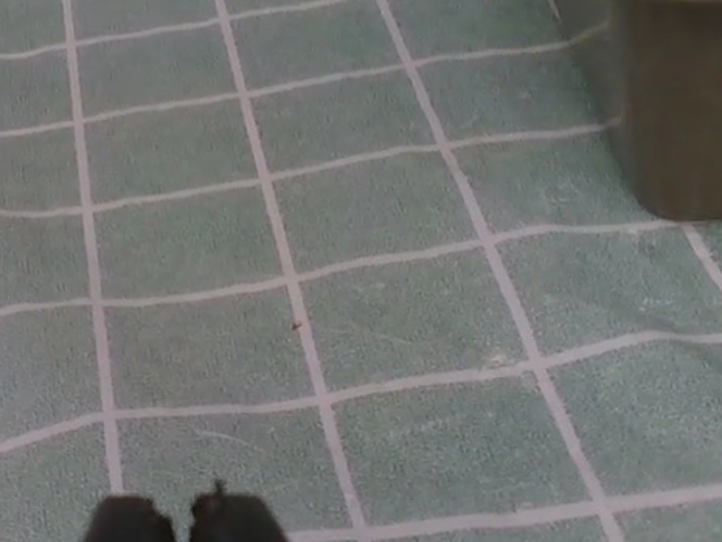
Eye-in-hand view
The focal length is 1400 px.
As seen in the photo, which lies farther from the camera: point 107,362 or point 236,79?
Point 236,79.
Which object, point 73,472 or point 348,151, has more distance to the camera?
Point 348,151.
Point 547,92 is how far from the camera? Give it in meters. A rough figure will do.
Approximately 0.39 m.
Range to point 565,216? Give it in meters. A rough figure will do.
Approximately 0.36 m.
Does point 232,261 fall at a range of less than 0.86 m from the camera? Answer yes or no.
Yes.
